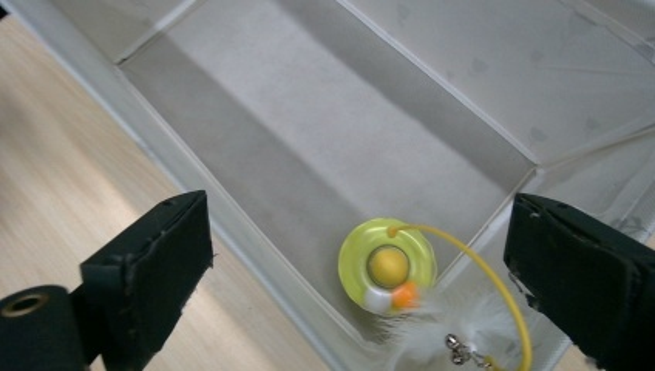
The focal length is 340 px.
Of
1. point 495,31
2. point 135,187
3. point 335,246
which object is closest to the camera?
point 495,31

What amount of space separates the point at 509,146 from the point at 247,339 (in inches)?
13.73

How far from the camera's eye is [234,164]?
0.381 meters

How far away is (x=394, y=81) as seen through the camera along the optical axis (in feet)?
1.303

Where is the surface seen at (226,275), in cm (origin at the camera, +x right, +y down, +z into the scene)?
(-10.7, 9.7, 35.7)

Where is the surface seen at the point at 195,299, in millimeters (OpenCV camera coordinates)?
(-138, 120, 352)

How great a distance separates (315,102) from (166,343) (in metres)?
0.306

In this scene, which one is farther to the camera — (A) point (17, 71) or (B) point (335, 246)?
(A) point (17, 71)

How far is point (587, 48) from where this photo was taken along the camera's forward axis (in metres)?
0.248

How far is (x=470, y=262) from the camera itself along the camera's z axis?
0.345 metres

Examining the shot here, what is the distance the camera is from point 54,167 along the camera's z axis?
1.295 feet

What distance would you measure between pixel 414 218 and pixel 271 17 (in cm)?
30.5

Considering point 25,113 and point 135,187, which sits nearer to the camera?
point 135,187

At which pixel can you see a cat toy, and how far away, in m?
(386, 268), 0.305 m

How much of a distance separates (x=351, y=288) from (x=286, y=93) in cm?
23.3

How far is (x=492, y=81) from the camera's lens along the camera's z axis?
0.342 m

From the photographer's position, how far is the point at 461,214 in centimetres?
36.0

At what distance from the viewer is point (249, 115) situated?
0.394m
